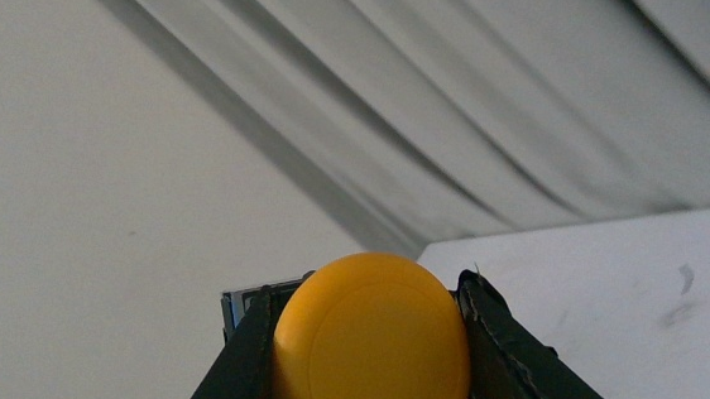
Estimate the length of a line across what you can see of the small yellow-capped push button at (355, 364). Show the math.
Real span: about 3.3 cm
Edge pixels: (274, 364), (468, 364)
Span in pixels = 468 - 274 = 194 px
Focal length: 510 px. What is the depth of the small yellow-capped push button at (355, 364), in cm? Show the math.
Depth = focal length * real span / span in pixels = 510 * 3.3 / 194 = 8.7 cm
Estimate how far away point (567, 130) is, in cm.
50.1
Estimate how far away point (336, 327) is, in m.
0.083
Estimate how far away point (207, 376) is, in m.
0.074
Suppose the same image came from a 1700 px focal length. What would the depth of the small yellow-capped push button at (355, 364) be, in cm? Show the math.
Depth = focal length * real span / span in pixels = 1700 * 3.3 / 194 = 28.9 cm
